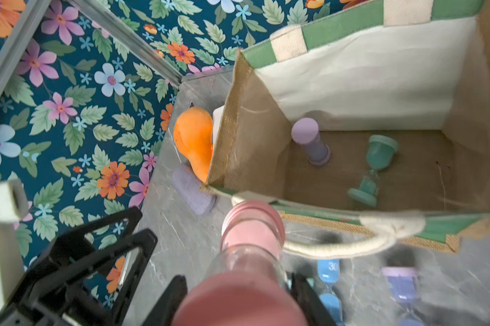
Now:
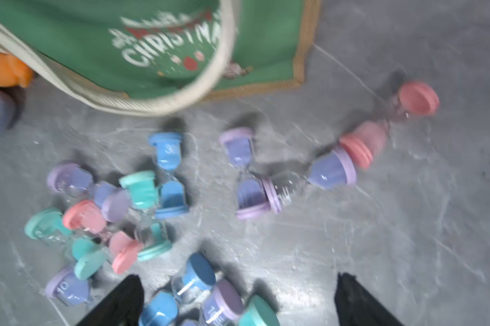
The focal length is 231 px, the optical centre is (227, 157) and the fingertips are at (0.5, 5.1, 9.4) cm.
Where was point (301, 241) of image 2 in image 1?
out of view
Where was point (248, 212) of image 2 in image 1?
out of view
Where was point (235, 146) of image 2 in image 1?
[399, 283]
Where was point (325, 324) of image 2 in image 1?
out of view
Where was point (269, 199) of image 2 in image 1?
out of view
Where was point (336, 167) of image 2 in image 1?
out of view
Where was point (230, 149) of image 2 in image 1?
[394, 284]
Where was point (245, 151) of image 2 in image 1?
[410, 288]
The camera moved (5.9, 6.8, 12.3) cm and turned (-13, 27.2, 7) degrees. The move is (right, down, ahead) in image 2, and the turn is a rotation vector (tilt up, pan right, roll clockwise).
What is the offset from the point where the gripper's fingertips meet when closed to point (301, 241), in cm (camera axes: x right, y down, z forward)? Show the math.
In image 1: out of view, so can't triangulate
Depth by eye ≈ 29.0 cm
Right of the camera ≈ 9.3 cm
Down from the camera ≈ 9.9 cm
Offset = (right, down, depth) - fingertips = (9.3, 9.9, 29.0) - (0.5, 5.1, 9.4) = (8.8, 4.8, 19.6) cm
Between the fingers? no
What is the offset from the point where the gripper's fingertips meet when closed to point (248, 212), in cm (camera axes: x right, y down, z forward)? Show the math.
In image 1: out of view, so can't triangulate
Depth by eye ≈ 26.6 cm
Right of the camera ≈ 2.5 cm
Down from the camera ≈ 5.9 cm
Offset = (right, down, depth) - fingertips = (2.5, 5.9, 26.6) - (0.5, 5.1, 9.4) = (2.0, 0.8, 17.2) cm
Between the fingers? no
